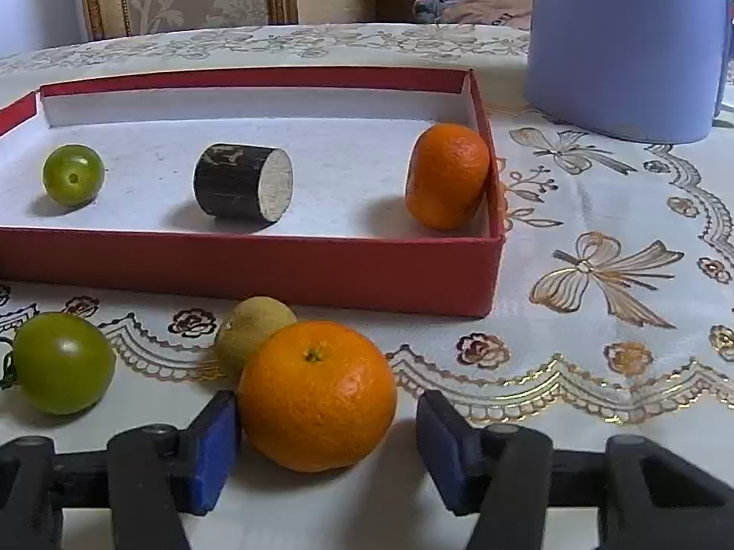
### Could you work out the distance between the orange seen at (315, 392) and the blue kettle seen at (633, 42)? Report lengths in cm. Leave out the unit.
31.9

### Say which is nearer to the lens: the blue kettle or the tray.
tray

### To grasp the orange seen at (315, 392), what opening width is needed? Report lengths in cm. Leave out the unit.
3.7

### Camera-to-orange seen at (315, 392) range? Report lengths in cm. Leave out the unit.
12.8

